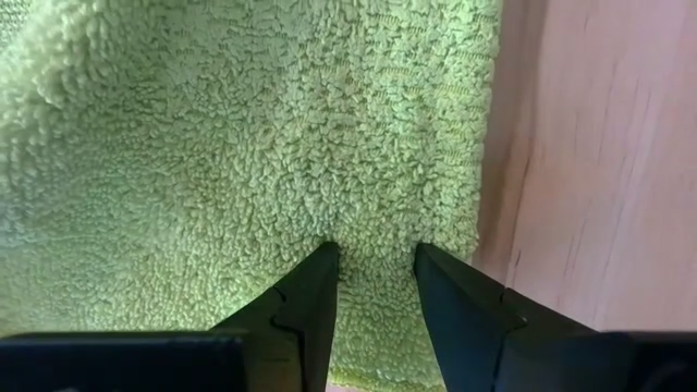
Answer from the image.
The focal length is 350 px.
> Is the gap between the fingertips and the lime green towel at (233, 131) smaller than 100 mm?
yes
